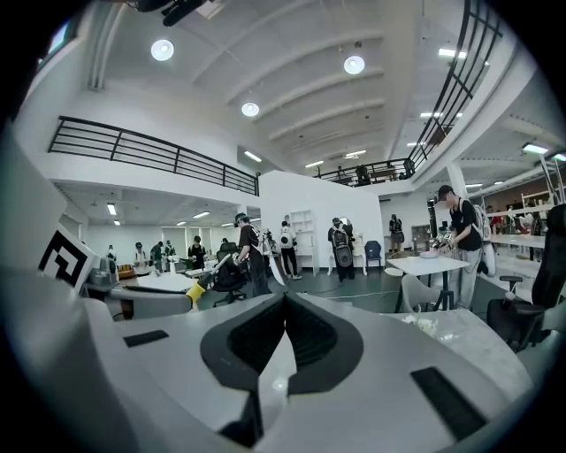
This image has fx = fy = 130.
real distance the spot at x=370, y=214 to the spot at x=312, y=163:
570 cm.
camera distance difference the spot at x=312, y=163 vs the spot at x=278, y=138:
185 cm.
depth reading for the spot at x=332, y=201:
376 cm.
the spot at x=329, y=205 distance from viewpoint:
379 cm.
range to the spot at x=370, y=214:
335 cm.
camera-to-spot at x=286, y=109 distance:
446 cm.
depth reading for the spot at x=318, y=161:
759 cm.
